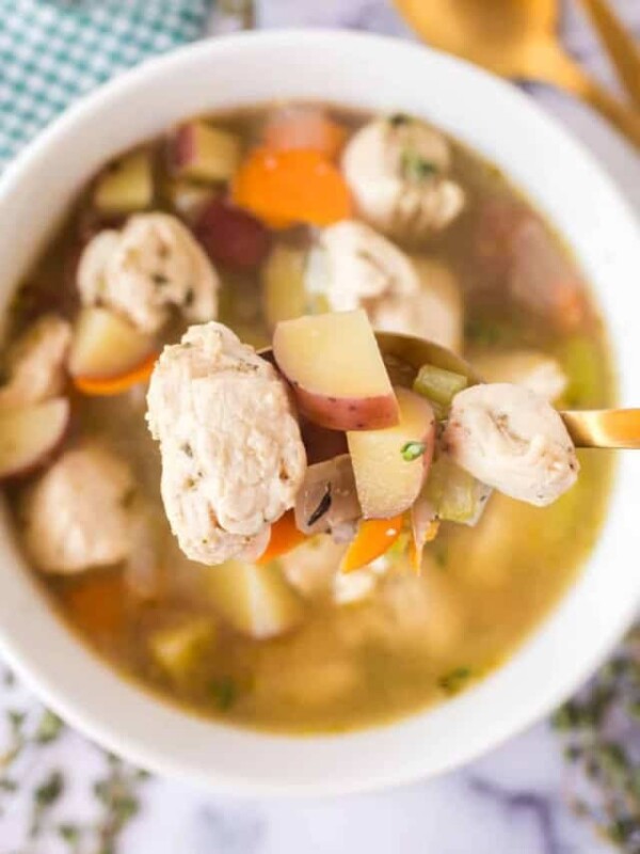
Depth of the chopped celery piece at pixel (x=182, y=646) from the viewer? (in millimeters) 375 mm.
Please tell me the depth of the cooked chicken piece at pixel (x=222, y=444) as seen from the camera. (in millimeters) 267 mm.
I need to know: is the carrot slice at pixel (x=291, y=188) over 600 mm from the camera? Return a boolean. False
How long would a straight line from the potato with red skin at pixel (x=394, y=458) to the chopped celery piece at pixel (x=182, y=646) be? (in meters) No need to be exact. 0.11 m.
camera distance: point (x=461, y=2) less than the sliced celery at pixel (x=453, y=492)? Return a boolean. False
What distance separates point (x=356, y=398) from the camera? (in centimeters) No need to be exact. 28 cm.
